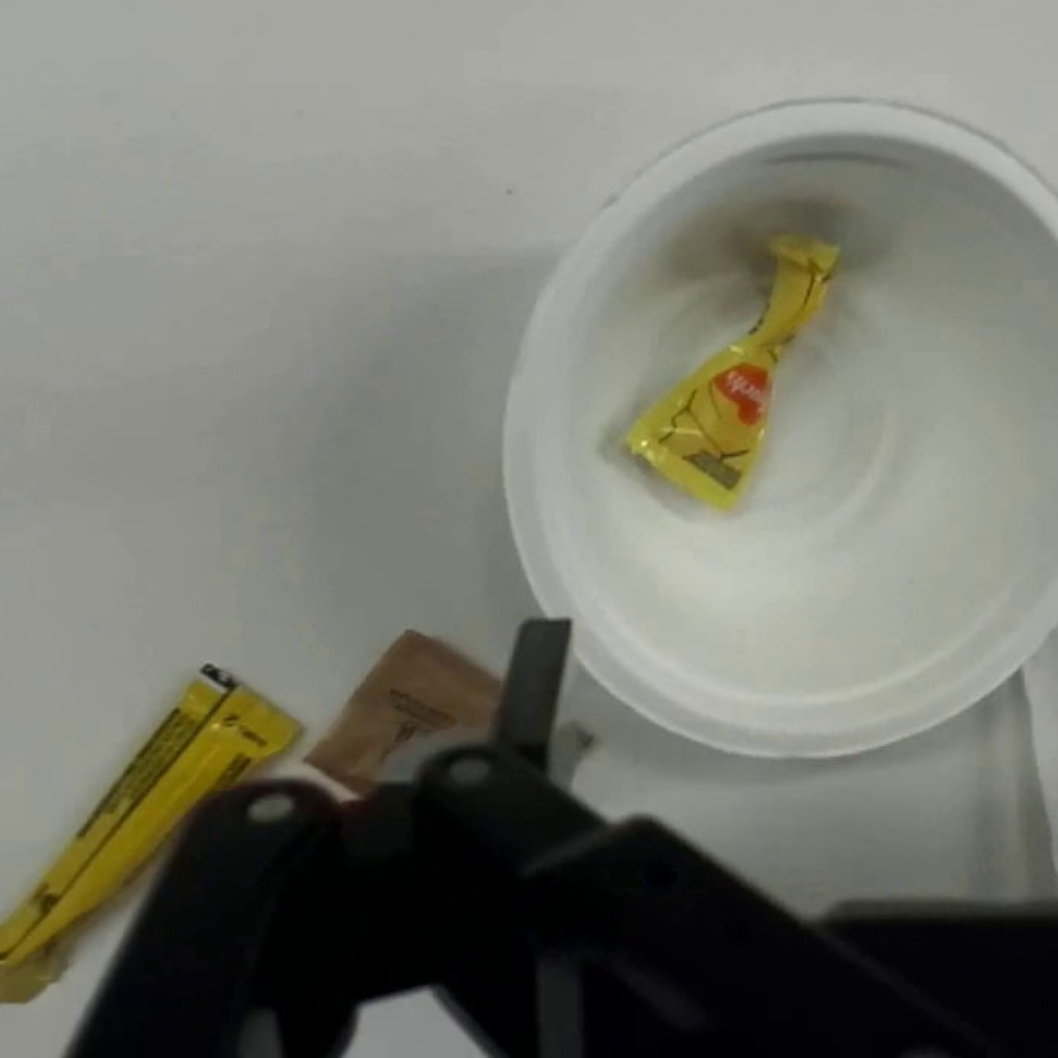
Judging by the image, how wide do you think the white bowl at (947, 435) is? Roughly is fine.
It's about 15 cm across.

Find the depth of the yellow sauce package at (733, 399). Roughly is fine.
I'd say 30 cm.

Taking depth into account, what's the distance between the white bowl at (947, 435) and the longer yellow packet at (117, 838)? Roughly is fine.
Best guess: 25 cm.

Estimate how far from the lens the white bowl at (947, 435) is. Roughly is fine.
31 cm, roughly.

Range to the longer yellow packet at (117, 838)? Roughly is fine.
Maybe 29 cm.

